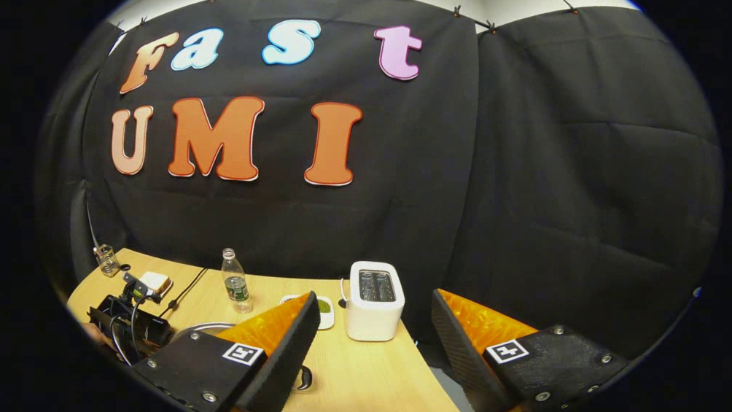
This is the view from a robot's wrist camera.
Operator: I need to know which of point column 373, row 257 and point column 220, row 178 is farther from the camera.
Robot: point column 373, row 257
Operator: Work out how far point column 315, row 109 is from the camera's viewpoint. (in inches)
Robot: 25.6
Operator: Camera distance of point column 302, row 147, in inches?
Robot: 26.9
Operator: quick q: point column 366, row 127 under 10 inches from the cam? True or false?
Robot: False.
